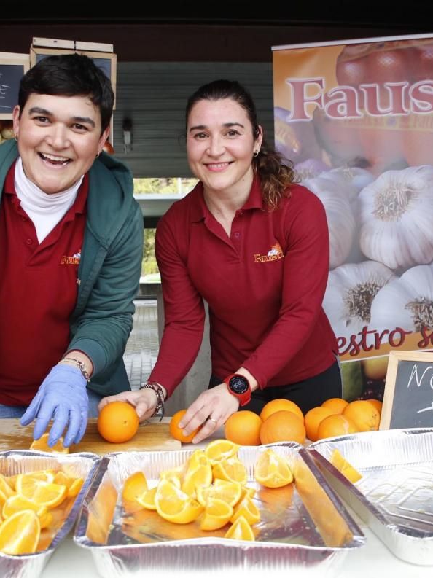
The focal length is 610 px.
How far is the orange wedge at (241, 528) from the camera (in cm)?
110.4
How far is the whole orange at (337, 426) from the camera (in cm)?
170.1
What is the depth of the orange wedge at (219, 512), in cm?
119.2
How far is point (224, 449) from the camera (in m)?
1.472
